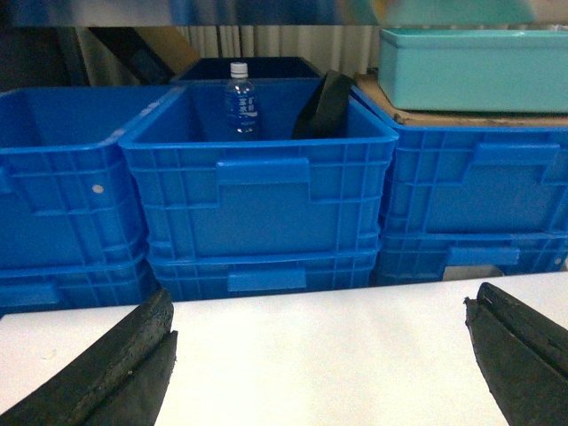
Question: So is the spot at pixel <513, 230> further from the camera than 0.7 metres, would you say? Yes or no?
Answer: no

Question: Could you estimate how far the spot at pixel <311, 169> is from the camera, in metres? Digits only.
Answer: 0.404

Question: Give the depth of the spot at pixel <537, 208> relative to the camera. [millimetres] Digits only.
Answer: 497

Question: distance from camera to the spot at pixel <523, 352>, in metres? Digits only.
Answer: 0.082

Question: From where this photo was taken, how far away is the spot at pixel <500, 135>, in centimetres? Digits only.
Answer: 44.0

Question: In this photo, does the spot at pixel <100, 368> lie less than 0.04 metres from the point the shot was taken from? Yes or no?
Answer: no

